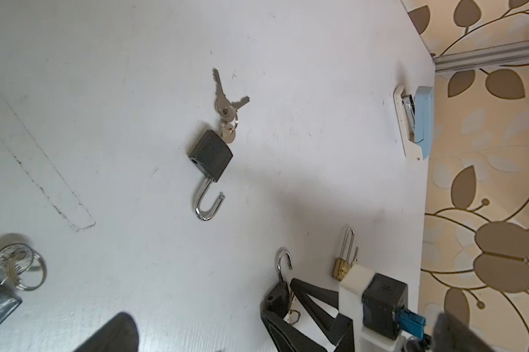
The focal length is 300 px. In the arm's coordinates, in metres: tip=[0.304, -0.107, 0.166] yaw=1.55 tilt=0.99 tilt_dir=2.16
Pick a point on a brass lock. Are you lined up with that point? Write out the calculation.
Brass lock: at (350, 234)
Going straight down, the gripper lands at: (94, 253)
Error right in the image ≈ 0.346 m
Error up in the image ≈ -0.040 m, after correcting for the viewing angle (in raw pixels, the point is above the landing spot)
Image right, in the arm's axes = (cos(yaw), sin(yaw)) = (cos(1.55), sin(1.55)) = (0.021, 1.000)
Image up, in the arm's axes = (-sin(yaw), cos(yaw)) = (-1.000, 0.021)
Move = error right × image right + error up × image up = 0.346 × (0.021, 1.000) + (-0.040) × (-1.000, 0.021) = (0.047, 0.345) m
New position = tip + move = (0.304, -0.107) + (0.047, 0.345) = (0.351, 0.238) m
Length of the move = √(0.047² + 0.345²) = 0.348 m
Lined up (within 0.02 m)? 0.348 ≥ 0.02, so no
